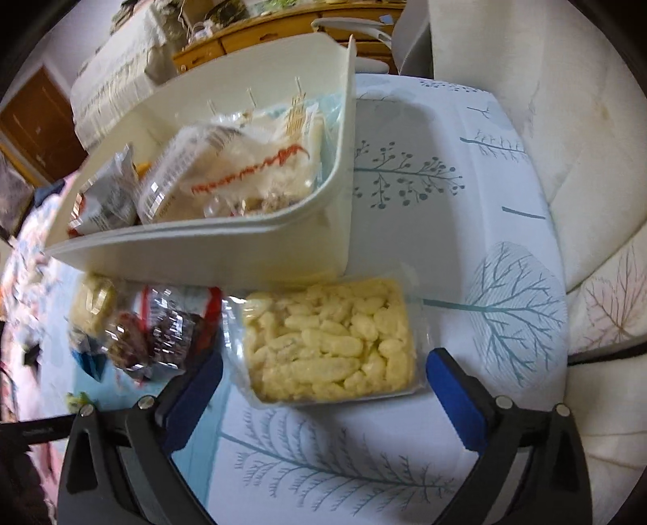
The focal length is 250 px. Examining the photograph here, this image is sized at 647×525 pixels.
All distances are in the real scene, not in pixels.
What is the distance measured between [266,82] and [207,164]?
16.8 cm

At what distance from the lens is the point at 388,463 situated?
10.5 centimetres

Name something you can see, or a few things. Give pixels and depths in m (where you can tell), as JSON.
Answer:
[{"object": "bench", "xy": [465, 189], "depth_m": 0.158}, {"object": "clear snack pack", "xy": [329, 341]}]

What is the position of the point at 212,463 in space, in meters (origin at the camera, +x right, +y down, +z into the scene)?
(-0.075, 0.124, 0.117)

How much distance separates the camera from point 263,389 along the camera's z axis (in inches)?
4.13

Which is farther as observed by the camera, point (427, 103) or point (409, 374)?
point (427, 103)

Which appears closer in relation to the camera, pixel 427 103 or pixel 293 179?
pixel 293 179

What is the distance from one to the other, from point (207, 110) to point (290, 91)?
0.11m

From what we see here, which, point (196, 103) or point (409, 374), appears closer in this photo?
point (409, 374)

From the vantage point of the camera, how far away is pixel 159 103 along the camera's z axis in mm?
211

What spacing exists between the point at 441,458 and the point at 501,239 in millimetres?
146

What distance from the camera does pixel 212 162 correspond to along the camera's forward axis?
127 millimetres

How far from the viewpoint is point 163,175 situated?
0.431 ft

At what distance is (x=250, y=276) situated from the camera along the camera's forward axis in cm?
12.1

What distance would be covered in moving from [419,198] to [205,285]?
160 millimetres

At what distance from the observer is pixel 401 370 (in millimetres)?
98

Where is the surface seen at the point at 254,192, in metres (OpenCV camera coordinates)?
(-0.043, -0.052, 0.140)

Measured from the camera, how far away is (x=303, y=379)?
0.338 ft
